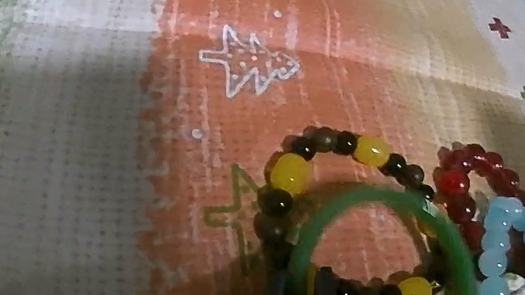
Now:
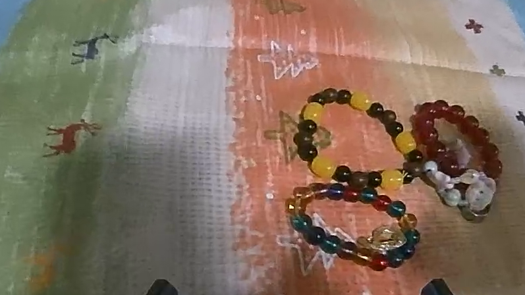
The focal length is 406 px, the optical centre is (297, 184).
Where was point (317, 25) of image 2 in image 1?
[299, 4]
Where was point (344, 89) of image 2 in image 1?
[346, 131]
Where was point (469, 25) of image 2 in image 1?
[494, 25]
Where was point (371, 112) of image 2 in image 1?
[385, 170]
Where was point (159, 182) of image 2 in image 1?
out of view
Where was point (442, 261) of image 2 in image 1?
out of view
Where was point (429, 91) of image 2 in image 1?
[456, 127]
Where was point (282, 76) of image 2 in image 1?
[239, 92]
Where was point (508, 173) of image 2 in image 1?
out of view
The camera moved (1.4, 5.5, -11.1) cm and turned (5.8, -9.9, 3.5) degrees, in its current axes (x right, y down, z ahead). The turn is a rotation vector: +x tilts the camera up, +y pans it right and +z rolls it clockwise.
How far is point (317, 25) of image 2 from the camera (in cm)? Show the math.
In image 1: (299, 4)
Lens distortion: too large to triangulate
Depth ≈ 31.0 cm
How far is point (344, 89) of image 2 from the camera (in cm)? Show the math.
In image 1: (346, 131)
Lens distortion: small
Without the rotation = (346, 131) rotated by (-5.8, 9.9, -3.5) degrees = (416, 166)
Disparity in y = 166 − 89 = 77 px
Pixels from centre = 166 − 184 = -18 px
Depth = (focal length × move down − pixels from centre × move ahead) / disparity = (406 × 5.5 − (-18) × (-11.1)) / 77 = (2233 − 199.8) / 77 = 2033.2 / 77 = 26.4 cm
